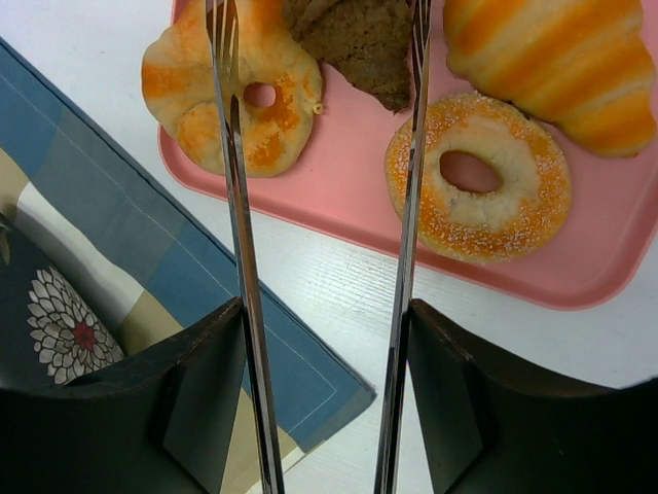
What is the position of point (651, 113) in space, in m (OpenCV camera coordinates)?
(0.151, -0.061, 0.186)

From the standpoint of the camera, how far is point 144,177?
308 millimetres

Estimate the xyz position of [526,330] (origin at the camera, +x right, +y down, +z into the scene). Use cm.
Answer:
(12.4, 5.2, 24.7)

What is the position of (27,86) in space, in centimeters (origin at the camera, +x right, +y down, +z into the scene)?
(-23.9, -12.7, 32.0)

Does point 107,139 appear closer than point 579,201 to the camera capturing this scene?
No

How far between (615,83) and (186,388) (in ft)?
0.683

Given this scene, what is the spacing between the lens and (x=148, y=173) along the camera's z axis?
0.305m

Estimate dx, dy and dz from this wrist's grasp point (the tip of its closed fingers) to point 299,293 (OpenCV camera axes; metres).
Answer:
(-0.018, 0.014, 0.140)

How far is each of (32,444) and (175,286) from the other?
0.286 m

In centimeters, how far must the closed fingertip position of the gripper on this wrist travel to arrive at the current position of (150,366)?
7.6

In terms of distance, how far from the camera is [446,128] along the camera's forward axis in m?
0.203

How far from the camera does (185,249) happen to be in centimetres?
30.8

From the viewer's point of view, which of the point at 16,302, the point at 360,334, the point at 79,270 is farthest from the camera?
the point at 16,302

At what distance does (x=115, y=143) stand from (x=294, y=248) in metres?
0.163

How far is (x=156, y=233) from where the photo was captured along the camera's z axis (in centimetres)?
31.2

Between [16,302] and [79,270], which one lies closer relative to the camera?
[79,270]

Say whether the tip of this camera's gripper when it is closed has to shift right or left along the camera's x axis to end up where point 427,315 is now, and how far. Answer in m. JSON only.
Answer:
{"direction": "right", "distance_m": 0.030}

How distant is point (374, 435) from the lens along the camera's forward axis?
296mm

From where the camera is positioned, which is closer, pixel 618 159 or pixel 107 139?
pixel 618 159

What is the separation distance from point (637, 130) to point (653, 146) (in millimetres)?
30

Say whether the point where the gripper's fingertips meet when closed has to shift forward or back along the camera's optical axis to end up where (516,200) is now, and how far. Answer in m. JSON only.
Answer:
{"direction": "forward", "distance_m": 0.051}

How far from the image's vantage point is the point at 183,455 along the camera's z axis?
0.082m

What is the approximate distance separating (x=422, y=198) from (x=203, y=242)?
169mm

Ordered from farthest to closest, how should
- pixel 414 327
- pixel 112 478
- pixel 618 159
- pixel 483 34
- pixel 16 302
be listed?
pixel 16 302
pixel 618 159
pixel 483 34
pixel 414 327
pixel 112 478

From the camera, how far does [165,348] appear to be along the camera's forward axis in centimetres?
9.4

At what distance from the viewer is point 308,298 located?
288 millimetres

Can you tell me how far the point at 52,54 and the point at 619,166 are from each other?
1.287 ft
